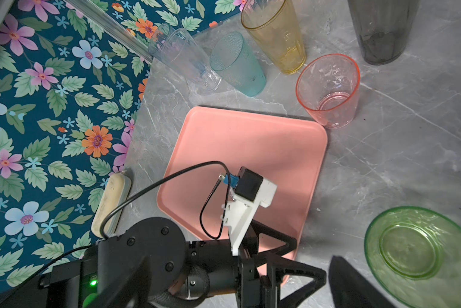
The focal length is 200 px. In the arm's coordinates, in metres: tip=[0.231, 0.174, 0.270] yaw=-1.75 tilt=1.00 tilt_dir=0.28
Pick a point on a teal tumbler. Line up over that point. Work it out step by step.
Teal tumbler: pixel (234, 62)
Going straight down, the gripper lands at: (338, 252)
Offset right in the image ≈ -0.097 m
Offset up in the image ≈ 0.286 m
Image right, in the arm's axes = (cos(yaw), sin(yaw)) = (cos(-1.75), sin(-1.75)) = (-0.178, -0.984)
Image up, in the arm's axes = (-sin(yaw), cos(yaw)) = (0.984, -0.178)
Move = offset right * image right + offset up * image up = -0.097 * (-0.178, -0.984) + 0.286 * (0.984, -0.178) = (0.299, 0.045) m
Goal = tip + move = (0.231, 0.174) + (0.299, 0.045) = (0.530, 0.219) m
Length of the move = sqrt(0.299^2 + 0.045^2) = 0.302 m
Lined up before the move (within 0.02 m)? 0.302 >= 0.02, so no
